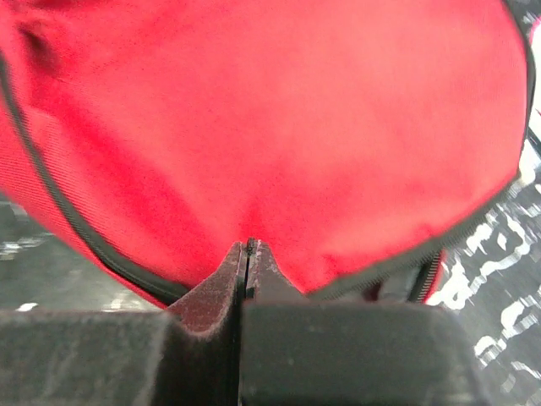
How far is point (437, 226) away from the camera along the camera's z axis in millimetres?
186

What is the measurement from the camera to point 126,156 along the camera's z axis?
0.186 m

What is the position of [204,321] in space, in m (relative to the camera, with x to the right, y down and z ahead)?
(-0.013, 0.023, 0.071)

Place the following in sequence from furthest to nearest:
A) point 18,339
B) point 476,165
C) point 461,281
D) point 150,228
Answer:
point 461,281
point 476,165
point 150,228
point 18,339

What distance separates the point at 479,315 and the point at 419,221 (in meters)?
0.185

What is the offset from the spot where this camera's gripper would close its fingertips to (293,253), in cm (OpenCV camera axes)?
(2.0, 0.5, 3.0)

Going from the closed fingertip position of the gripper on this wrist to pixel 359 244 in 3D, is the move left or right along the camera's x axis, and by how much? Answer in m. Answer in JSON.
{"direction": "right", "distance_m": 0.052}

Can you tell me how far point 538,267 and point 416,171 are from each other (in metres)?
0.226

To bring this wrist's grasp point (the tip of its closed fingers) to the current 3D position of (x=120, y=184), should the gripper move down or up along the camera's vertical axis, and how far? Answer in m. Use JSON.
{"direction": "up", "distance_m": 0.028}

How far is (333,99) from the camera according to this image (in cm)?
20.4

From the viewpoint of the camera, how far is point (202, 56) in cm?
20.7

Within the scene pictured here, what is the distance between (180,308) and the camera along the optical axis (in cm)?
8.0

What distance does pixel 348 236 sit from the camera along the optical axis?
18.2cm

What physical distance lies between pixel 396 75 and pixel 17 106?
0.206 metres

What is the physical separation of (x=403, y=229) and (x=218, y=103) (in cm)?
11.8

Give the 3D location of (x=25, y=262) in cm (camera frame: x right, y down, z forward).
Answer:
(-17.5, 4.3, 25.9)

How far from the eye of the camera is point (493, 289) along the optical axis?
0.318 metres

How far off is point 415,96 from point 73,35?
195mm

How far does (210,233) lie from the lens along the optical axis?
17.8 centimetres

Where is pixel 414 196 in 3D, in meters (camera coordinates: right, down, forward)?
(0.075, -0.003, 0.190)

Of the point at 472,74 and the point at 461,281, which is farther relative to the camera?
the point at 461,281

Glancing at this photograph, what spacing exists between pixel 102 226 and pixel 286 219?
0.088m

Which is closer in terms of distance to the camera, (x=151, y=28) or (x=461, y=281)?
(x=151, y=28)

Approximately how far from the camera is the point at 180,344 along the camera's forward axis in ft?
0.139

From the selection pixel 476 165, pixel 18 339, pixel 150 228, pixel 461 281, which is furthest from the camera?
pixel 461 281

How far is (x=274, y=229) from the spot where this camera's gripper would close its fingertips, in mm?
36

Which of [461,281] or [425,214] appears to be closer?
[425,214]
